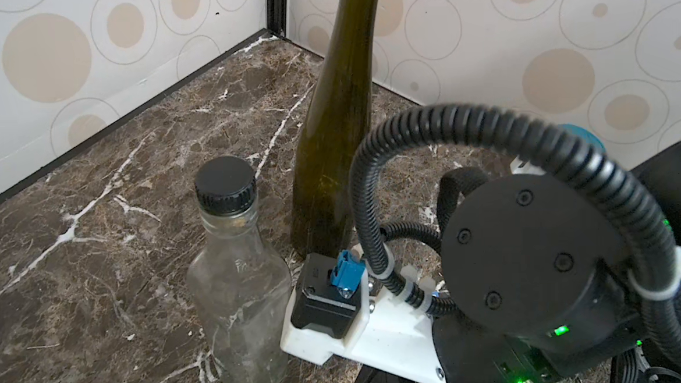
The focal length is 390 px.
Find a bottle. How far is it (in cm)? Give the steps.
Location: (238, 275)
Edges: (191, 297), (286, 265)
Size in pixels = sqrt((286 - 191)**2 + (297 - 265)**2) = 100 px
Physical size ~ 6.3 cm
Distance = focal length * physical size / size in pixels = 390 * 6.3 / 100 = 24.6 cm
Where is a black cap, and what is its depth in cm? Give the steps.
Location: (227, 178)
Edges: (194, 185), (255, 185)
Size in pixels = 255 - 194 = 61 px
Physical size ~ 2.8 cm
Distance = focal length * physical size / size in pixels = 390 * 2.8 / 61 = 17.9 cm
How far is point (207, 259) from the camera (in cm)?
22.9
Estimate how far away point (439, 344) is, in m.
0.224
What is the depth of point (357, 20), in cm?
28.2
